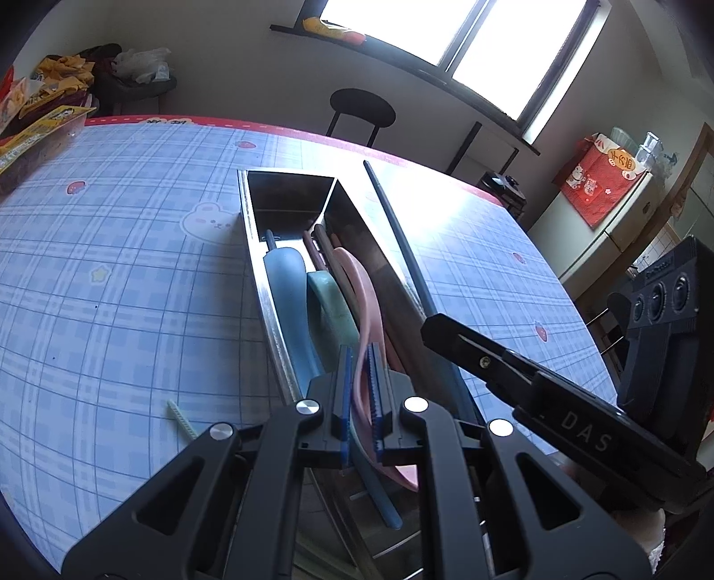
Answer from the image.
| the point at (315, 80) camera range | 84.8 centimeters. |
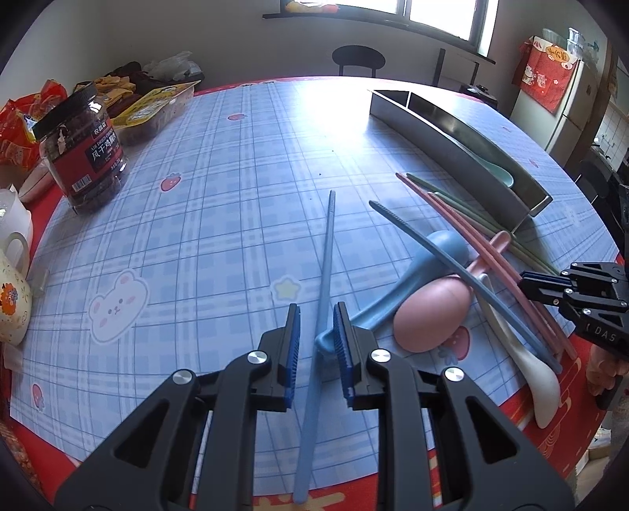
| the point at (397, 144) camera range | 27.0 centimeters. |
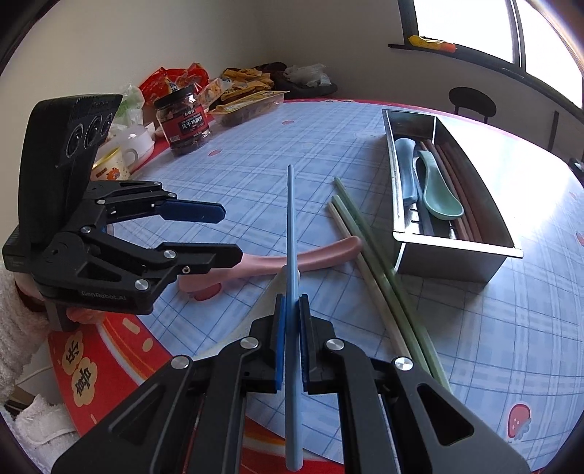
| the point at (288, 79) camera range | 91.5 centimeters. |
